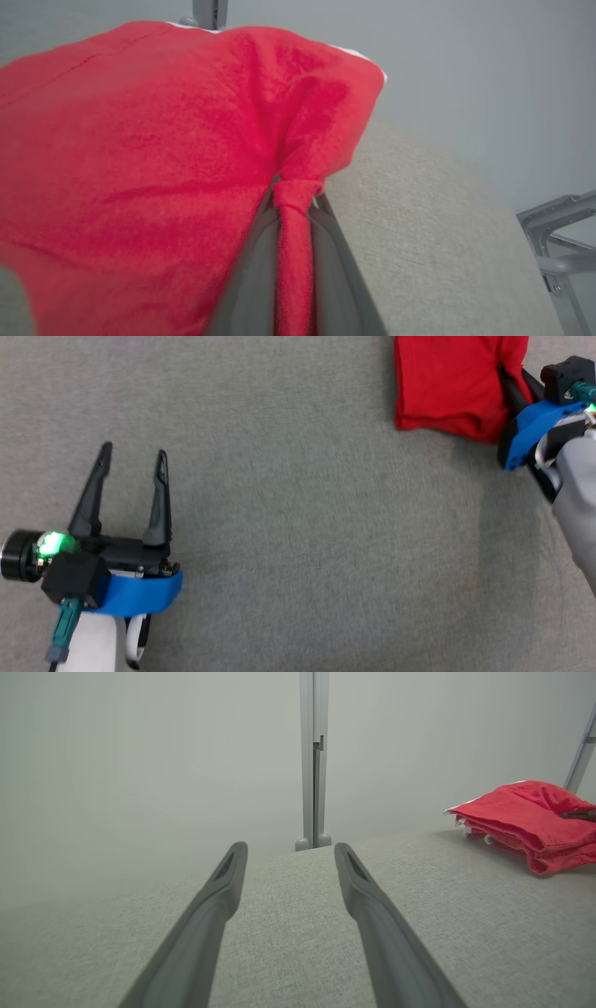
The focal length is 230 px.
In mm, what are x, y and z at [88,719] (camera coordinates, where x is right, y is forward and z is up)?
(-390, 408, 215)

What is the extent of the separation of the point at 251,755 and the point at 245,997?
46.9 cm

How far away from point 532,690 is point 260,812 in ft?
2.897

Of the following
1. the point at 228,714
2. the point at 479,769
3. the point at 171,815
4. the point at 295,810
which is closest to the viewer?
the point at 228,714

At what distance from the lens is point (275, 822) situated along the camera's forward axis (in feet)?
1.948

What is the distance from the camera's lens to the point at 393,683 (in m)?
0.533

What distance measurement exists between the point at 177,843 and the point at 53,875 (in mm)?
285

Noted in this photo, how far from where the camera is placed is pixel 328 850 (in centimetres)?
32.4

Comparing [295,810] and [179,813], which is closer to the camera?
[179,813]

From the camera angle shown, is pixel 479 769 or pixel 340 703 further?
pixel 479 769

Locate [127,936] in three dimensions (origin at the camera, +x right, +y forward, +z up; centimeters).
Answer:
(-14.7, 19.5, -8.8)

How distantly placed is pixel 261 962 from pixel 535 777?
1121 mm

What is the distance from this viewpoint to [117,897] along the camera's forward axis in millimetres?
258

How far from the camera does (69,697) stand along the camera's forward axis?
1.266ft

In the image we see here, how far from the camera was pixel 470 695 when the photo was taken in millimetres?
593

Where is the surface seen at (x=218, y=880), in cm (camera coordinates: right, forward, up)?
(-2.8, 8.0, -1.6)

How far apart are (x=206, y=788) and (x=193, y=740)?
0.102 m

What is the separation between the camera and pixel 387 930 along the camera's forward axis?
6.4 centimetres

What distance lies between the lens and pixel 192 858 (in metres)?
0.573

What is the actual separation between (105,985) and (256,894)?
134 mm

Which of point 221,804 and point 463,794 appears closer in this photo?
point 221,804

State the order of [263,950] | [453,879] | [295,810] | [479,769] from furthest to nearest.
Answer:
[479,769] → [295,810] → [453,879] → [263,950]

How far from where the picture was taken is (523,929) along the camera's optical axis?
17.6 centimetres
